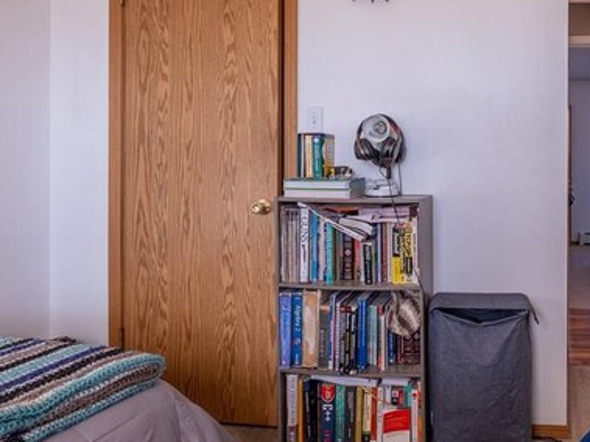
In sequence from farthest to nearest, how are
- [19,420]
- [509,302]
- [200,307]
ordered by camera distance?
[200,307] → [509,302] → [19,420]

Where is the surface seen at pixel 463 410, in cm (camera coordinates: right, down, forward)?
(60, 67, 224)

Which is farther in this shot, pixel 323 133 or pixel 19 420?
pixel 323 133

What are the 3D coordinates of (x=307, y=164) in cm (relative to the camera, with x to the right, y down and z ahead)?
(5, -22, 248)

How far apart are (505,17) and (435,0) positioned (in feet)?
0.95

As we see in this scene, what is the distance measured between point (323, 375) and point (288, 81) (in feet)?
3.90

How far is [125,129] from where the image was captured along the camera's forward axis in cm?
279

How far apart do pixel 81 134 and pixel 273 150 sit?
0.87 m

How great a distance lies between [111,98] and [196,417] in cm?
164

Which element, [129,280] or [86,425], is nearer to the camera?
[86,425]

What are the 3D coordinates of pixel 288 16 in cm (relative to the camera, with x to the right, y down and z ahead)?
(-2, -85, 263)

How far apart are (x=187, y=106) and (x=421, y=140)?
99 cm

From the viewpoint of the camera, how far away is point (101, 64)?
2.82 meters

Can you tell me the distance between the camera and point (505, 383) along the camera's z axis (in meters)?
2.21

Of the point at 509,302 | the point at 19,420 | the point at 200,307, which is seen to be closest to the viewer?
the point at 19,420

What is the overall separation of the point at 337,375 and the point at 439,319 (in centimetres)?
44

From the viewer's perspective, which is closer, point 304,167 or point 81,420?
point 81,420

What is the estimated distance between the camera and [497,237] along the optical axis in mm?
2503

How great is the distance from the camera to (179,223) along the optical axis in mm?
2738

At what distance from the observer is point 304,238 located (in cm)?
239

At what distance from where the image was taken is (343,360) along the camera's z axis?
2.33m

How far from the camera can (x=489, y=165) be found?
8.19ft

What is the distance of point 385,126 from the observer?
2362 mm
